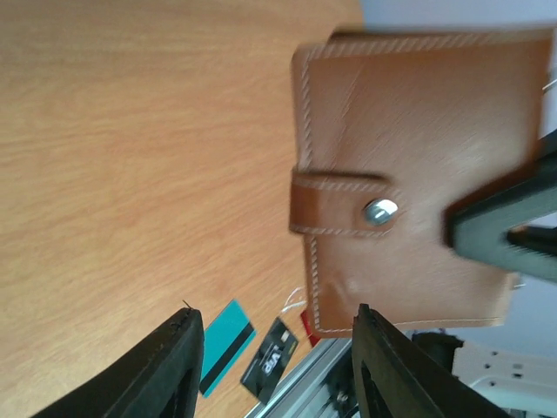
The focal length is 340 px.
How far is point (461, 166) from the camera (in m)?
0.110
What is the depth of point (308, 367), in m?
0.442
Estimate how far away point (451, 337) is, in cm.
43.6
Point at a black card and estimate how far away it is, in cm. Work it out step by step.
Location: (262, 376)
Edge pixels: (253, 393), (289, 330)
Size in pixels = sqrt((289 - 253)**2 + (393 - 330)**2) = 73 px
True size ~ 8.1 cm
Depth = focal length * true size / size in pixels = 340 * 8.1 / 73 = 37.7 cm
